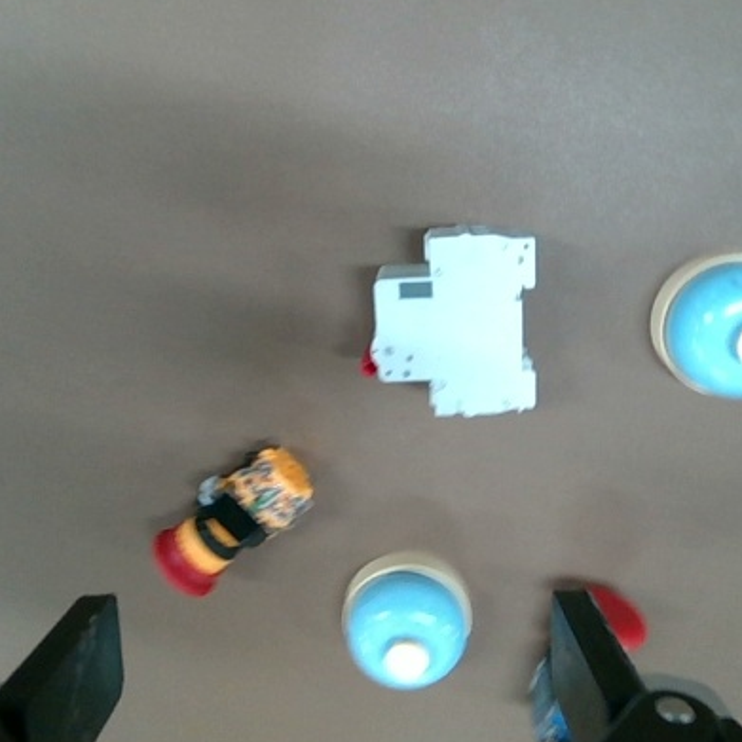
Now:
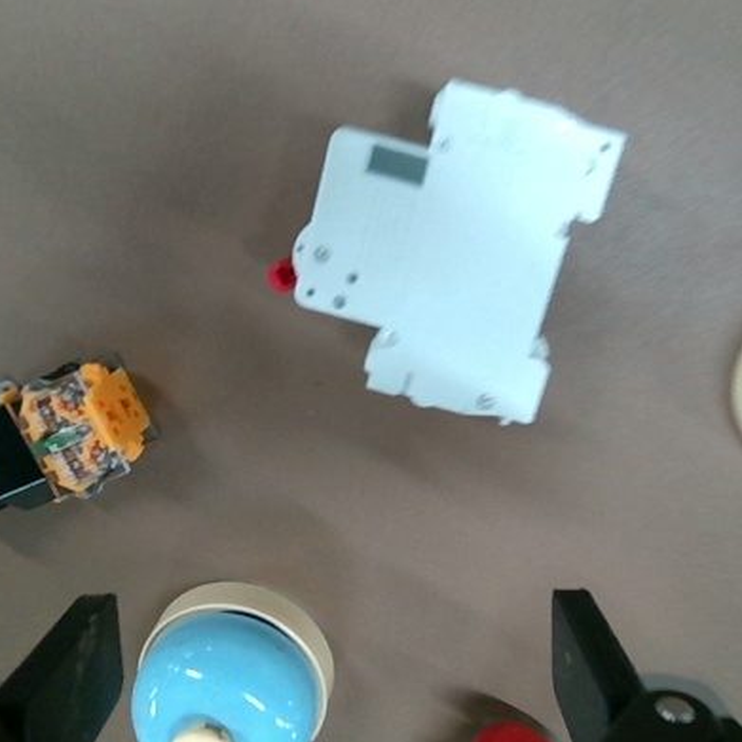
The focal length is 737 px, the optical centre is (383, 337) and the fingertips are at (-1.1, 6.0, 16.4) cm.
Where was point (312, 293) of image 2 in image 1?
[389, 373]
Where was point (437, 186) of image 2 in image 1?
[441, 294]
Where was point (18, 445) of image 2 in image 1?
[239, 511]
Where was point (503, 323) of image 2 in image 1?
[502, 357]
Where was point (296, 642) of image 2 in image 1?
[438, 578]
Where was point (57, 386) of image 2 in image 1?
[255, 469]
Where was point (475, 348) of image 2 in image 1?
[490, 375]
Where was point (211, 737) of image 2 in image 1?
[408, 646]
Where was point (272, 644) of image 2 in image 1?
[423, 583]
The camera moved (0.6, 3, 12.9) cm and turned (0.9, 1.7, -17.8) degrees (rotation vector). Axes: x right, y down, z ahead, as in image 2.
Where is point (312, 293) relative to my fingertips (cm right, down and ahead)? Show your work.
Same point in image 1: (389, 373)
Lens distortion: small
Corrected for the turn = (389, 373) rotated by (-0.9, -1.7, 17.8) degrees = (354, 381)
Parallax in y = 381 - 293 = 88 px
Pixels from centre = 381 - 337 = 44 px
Depth = (focal length · move down - pixels from centre · move ahead) / parallax = (737 · 3 - 44 · 12.9) / 88 = (2211 - 567.6) / 88 = 1643.4 / 88 = 18.7 cm
Right of the camera = (x - centre x) · depth / focal length = (312 - 383) · 18.7 / 737 = -1.8 cm
Down from the camera = (y - centre y) · depth / focal length = (293 - 337) · 18.7 / 737 = -1.1 cm
Offset = (right, down, depth) - fingertips = (-1.8, -1.1, 18.7) - (-1.1, 6.0, 16.4) = (-0.7, -7.1, 2.3) cm
If I closed now, would that point be between the fingertips? no
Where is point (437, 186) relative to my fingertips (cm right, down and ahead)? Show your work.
Same point in image 1: (441, 294)
Lens distortion: small
Corrected for the turn = (441, 294) rotated by (-0.9, -1.7, 17.8) degrees = (428, 322)
Parallax in y = 322 - 186 = 136 px
Pixels from centre = 322 - 337 = -15 px
Depth = (focal length · move down - pixels from centre · move ahead) / parallax = (737 · 3 - (-15) · 12.9) / 136 = (2211 - (-193.5)) / 136 = 2404.5 / 136 = 17.7 cm
Right of the camera = (x - centre x) · depth / focal length = (437 - 383) · 17.7 / 737 = 1.3 cm
Down from the camera = (y - centre y) · depth / focal length = (186 - 337) · 17.7 / 737 = -3.6 cm
Offset = (right, down, depth) - fingertips = (1.3, -3.6, 17.7) - (-1.1, 6.0, 16.4) = (2.4, -9.6, 1.3) cm
If I closed now, would that point be between the fingertips? no
